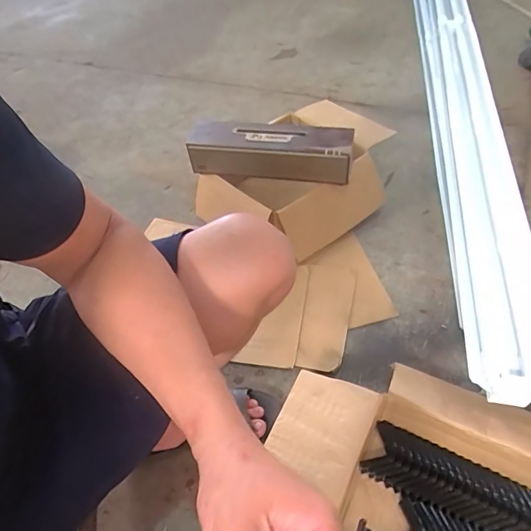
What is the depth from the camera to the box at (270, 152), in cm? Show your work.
Edge pixels: (186, 143), (352, 155)
Real span parallel to the image plane ≈ 39.8 cm
Apparent span = sqrt((352 - 186)^2 + (155 - 143)^2) = 166 px
Focal length ≈ 400 px
Depth = focal length * real span / apparent span = 400 * 39.8 / 166 = 95.9 cm
